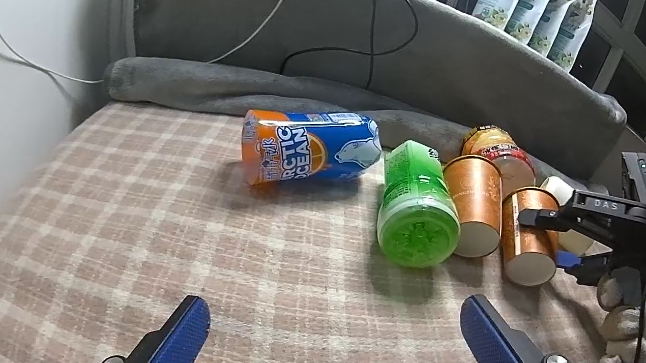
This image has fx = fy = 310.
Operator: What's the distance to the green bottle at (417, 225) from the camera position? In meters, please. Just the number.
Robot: 0.228
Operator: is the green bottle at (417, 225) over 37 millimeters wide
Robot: Yes
